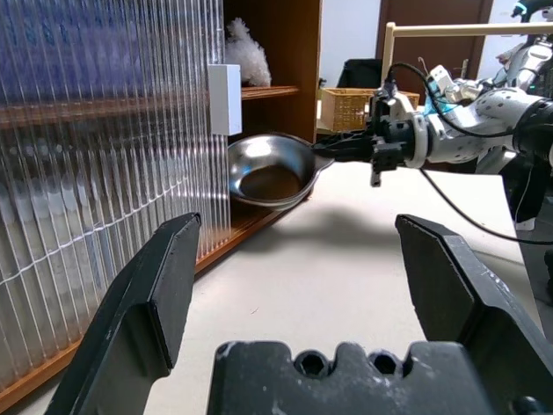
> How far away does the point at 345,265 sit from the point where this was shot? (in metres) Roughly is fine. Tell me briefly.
The z-distance from the camera to the point at 345,265 is 0.35 metres.
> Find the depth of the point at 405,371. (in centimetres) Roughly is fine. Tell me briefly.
The estimated depth of the point at 405,371 from the camera is 6 centimetres.
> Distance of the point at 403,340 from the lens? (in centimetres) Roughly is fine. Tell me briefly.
The point at 403,340 lies at roughly 25 centimetres from the camera.
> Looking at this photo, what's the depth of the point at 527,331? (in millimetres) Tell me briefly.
From where the picture was taken, the point at 527,331 is about 64 millimetres away.
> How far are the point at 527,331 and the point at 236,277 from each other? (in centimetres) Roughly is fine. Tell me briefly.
Between the point at 527,331 and the point at 236,277, the distance is 28 centimetres.
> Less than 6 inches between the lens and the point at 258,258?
no
